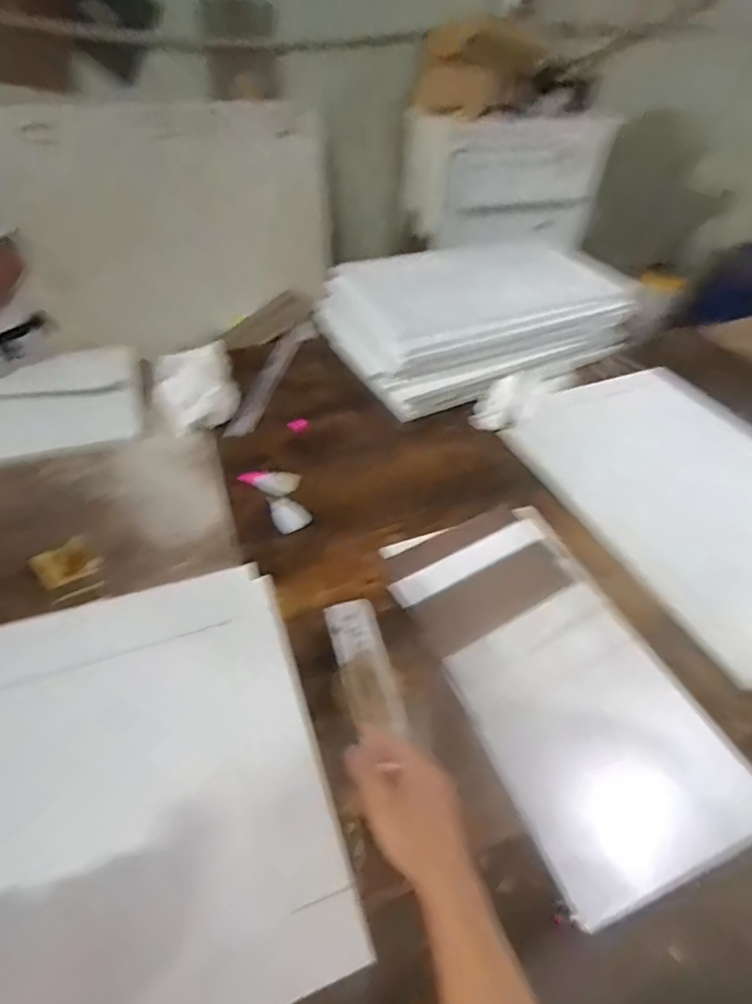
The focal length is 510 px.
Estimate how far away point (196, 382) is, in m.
1.121
